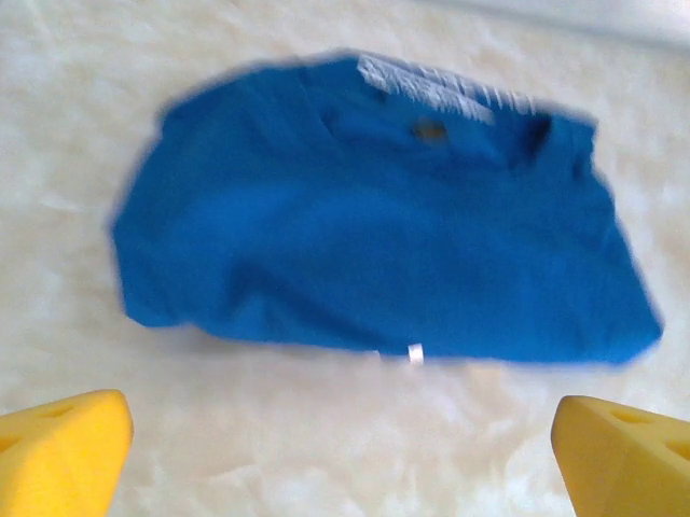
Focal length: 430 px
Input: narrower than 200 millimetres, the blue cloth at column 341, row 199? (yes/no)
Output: No
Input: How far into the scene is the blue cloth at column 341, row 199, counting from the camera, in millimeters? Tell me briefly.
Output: The depth is 190 millimetres.
